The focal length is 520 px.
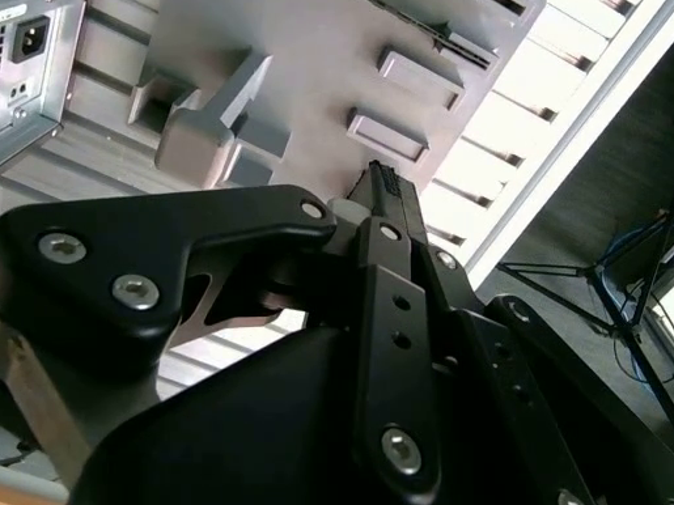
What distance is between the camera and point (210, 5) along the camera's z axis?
1.067 ft

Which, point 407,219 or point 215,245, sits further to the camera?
point 407,219

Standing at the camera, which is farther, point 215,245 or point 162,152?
point 162,152

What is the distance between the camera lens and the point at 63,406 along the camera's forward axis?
71mm

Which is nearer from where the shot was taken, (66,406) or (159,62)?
(66,406)

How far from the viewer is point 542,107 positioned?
358 millimetres

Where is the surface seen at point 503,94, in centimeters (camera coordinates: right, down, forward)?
(11.5, -10.9, 35.2)

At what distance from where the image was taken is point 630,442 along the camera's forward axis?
91mm

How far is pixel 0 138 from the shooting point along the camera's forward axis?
1.069 ft

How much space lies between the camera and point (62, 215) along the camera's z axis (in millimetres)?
82

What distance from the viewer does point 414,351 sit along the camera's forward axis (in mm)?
86

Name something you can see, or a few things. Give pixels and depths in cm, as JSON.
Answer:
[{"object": "plate", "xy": [230, 11], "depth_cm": 32.6}]

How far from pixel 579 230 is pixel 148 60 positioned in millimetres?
1288

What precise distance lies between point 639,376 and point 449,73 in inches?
64.74

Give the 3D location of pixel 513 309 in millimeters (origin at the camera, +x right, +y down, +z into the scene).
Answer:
(41, 13, 121)

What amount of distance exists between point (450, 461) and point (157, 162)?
20.0 centimetres

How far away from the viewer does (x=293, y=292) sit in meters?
0.115

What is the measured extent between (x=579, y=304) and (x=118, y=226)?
1.501m
